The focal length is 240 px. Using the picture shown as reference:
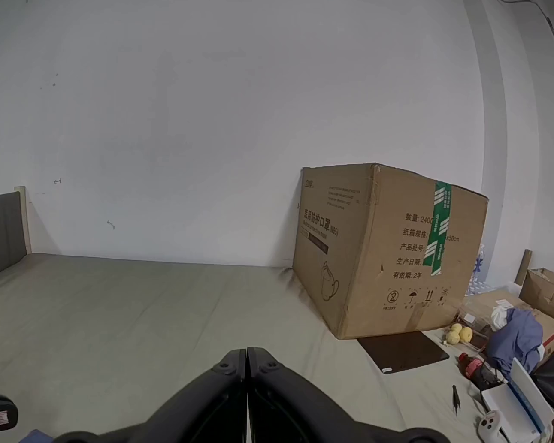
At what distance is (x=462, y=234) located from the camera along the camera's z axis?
2.184 ft

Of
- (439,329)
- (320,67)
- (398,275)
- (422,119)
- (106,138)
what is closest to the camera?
(398,275)

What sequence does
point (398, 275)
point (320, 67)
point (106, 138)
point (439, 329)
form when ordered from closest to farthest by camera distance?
point (398, 275)
point (439, 329)
point (106, 138)
point (320, 67)

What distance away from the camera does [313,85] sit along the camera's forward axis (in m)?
1.081

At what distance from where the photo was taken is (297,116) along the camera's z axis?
109.8cm

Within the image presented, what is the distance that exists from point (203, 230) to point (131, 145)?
54.0 cm

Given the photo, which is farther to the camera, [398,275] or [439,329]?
[439,329]

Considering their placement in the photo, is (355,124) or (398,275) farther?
(355,124)

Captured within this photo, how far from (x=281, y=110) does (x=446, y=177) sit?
1.105 meters

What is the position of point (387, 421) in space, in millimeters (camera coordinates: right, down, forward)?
(242, 397, 352)

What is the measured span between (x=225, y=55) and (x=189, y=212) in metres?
0.780

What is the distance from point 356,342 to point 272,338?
9.89 inches

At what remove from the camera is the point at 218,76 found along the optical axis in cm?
99.7

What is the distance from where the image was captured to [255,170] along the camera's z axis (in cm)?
111.4

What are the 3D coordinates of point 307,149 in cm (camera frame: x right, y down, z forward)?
(14.9, -34.5, 113.8)

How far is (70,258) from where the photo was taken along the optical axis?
92.4 centimetres

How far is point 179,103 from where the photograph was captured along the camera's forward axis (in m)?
0.988

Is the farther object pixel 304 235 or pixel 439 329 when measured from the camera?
pixel 304 235

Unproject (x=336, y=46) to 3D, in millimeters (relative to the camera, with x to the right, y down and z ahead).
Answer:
(330, -916, 1055)

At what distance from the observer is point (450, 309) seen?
723 millimetres

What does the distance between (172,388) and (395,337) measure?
661mm

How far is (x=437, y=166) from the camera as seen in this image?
4.206ft

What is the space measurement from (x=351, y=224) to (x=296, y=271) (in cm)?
54.7
